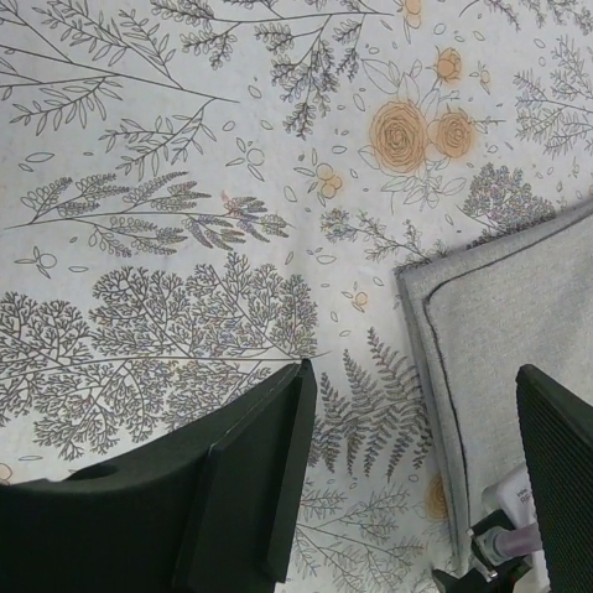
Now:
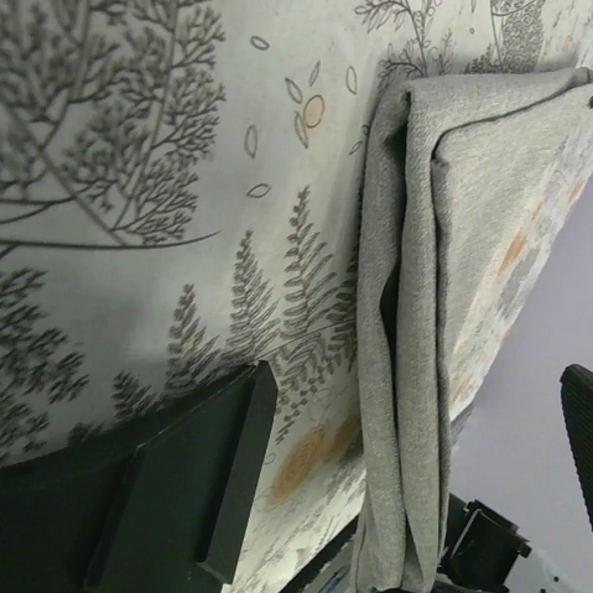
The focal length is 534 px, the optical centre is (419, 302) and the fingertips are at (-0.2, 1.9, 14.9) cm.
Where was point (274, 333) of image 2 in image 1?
[382, 397]
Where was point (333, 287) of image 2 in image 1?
[416, 374]
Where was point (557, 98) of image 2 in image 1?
[575, 225]
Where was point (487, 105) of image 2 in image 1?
[475, 262]
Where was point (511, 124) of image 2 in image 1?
[517, 259]
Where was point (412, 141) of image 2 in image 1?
[410, 296]
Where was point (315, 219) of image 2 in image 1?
[384, 340]
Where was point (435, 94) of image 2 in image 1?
[418, 273]
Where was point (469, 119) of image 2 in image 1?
[461, 273]
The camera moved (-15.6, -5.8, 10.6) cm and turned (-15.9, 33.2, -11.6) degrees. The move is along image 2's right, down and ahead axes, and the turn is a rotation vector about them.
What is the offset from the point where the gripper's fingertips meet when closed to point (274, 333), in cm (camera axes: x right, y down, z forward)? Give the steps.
In image 1: (382, 397)
Lens distortion: small
Corrected for the turn = (382, 397) rotated by (15.9, -33.2, 11.6) degrees = (8, 199)
Parallax in x = 8 − 274 = -266 px
Pixels from centre = 8 − 419 = -411 px
Depth = (focal length × move right − pixels from centre × move ahead) ÷ parallax = (534 × (-15.6) − (-411) × 10.6) ÷ (-266) = (-8330.4 − (-4356.6)) ÷ (-266) = -3973.8 ÷ (-266) = 14.9 cm
Right of the camera = (x − centre x) × depth ÷ focal length = (274 − 419) × 14.9 ÷ 534 = -4.0 cm
Down from the camera = (y − centre y) × depth ÷ focal length = (333 − 302) × 14.9 ÷ 534 = 0.9 cm
From the fingertips = (right, down, depth) − fingertips = (-4.0, 0.9, 14.9) − (-0.2, 1.9, 14.9) = (-3.8, -1.0, 0.0) cm
If I closed now, would that point be between the fingertips? maybe
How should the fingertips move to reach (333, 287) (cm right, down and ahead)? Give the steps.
In image 1: (416, 374)
Lens distortion: small
Corrected for the turn = (416, 374) rotated by (15.9, -33.2, 11.6) degrees = (63, 181)
Parallax in x = 63 − 333 = -270 px
Pixels from centre = 63 − 419 = -356 px
Depth = (focal length × move right − pixels from centre × move ahead) ÷ parallax = (534 × (-15.6) − (-356) × 10.6) ÷ (-270) = (-8330.4 − (-3773.6)) ÷ (-270) = -4556.8 ÷ (-270) = 16.9 cm
Right of the camera = (x − centre x) × depth ÷ focal length = (333 − 419) × 16.9 ÷ 534 = -2.7 cm
Down from the camera = (y − centre y) × depth ÷ focal length = (287 − 302) × 16.9 ÷ 534 = -0.5 cm
From the fingertips = (right, down, depth) − fingertips = (-2.7, -0.5, 16.9) − (-0.2, 1.9, 14.9) = (-2.5, -2.4, 2.0) cm
If I closed now, would that point be between the fingertips? no
